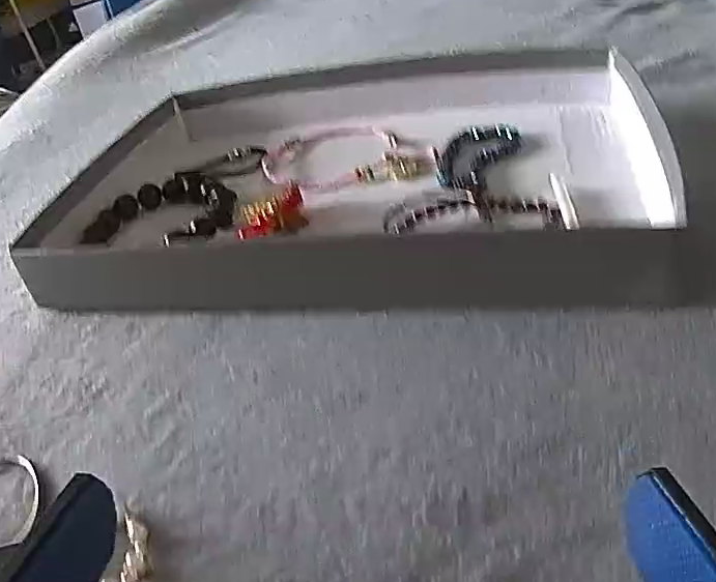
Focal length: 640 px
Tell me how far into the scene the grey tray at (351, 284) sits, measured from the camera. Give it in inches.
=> 9.3 inches
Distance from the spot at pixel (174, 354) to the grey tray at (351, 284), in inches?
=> 3.1 inches
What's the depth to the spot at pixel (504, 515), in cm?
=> 16.6 centimetres
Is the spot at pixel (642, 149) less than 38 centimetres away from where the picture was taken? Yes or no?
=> Yes
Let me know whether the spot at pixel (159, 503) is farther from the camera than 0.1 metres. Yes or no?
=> Yes
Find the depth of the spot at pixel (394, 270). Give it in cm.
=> 22.8 centimetres
